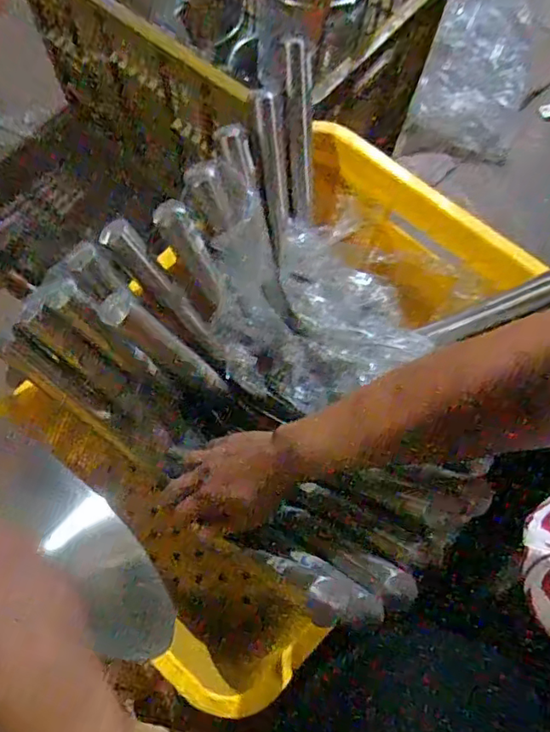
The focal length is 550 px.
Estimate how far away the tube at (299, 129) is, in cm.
56.0
